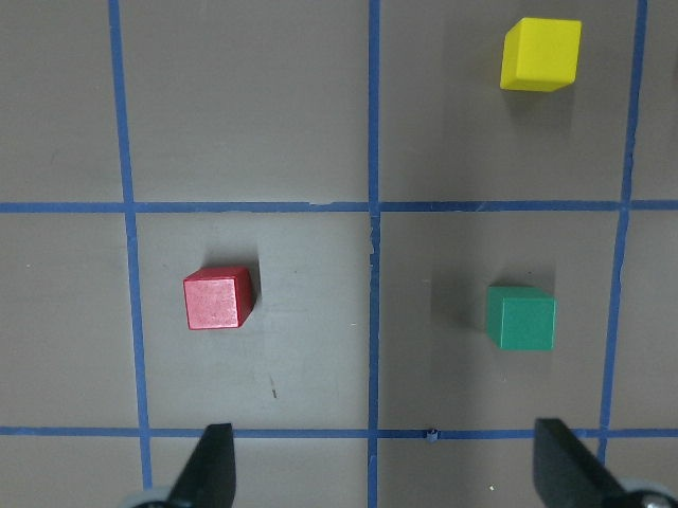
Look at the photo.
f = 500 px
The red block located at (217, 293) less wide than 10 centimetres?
Yes.
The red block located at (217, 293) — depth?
Approximately 44.2 centimetres.
